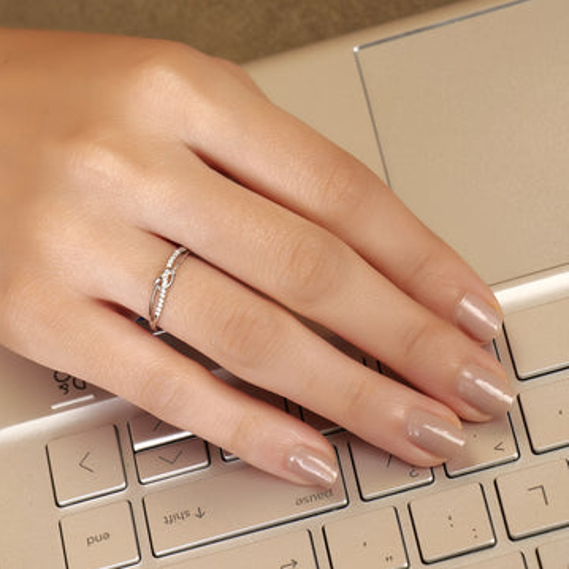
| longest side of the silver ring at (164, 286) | 2 cm |
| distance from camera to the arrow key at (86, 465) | 31 cm |
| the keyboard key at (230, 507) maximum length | 4 cm |
